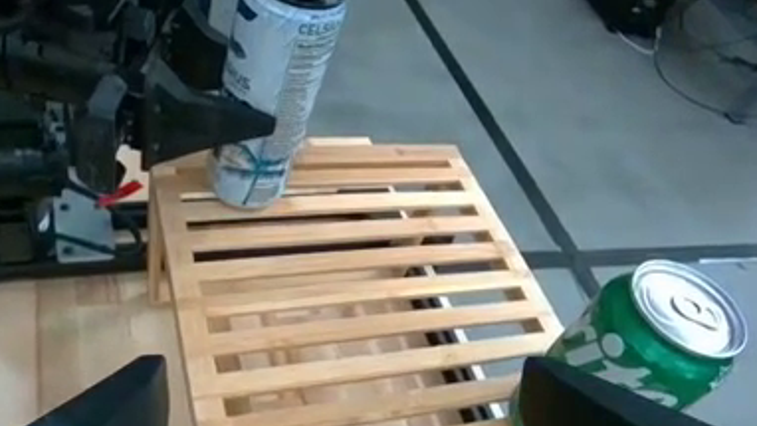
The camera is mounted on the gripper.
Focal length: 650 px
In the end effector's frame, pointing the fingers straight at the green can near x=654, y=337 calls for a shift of 14.3 centimetres to the right and 6.6 centimetres down.
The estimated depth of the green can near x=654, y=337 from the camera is 27.9 centimetres.
